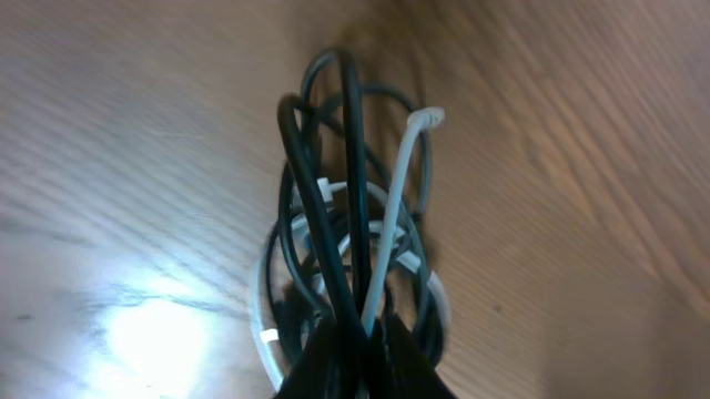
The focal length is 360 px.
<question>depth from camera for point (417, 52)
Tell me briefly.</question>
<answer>The z-distance from the camera to point (417, 52) is 206 millimetres.</answer>
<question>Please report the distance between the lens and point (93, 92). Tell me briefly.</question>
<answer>Relative to the camera, point (93, 92) sits at a depth of 170 millimetres.</answer>
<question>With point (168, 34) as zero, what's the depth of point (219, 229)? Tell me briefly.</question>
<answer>With point (168, 34) set to zero depth, point (219, 229) sits at 29 millimetres.</answer>
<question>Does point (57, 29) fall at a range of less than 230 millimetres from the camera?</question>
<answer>Yes.</answer>
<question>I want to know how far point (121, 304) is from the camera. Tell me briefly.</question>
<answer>Measured from the camera, point (121, 304) is 197 millimetres away.</answer>
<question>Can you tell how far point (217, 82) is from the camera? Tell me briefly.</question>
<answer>The depth of point (217, 82) is 183 millimetres.</answer>
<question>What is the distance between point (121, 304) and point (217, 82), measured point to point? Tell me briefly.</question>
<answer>In the real scene, point (121, 304) and point (217, 82) are separated by 132 millimetres, point to point.</answer>
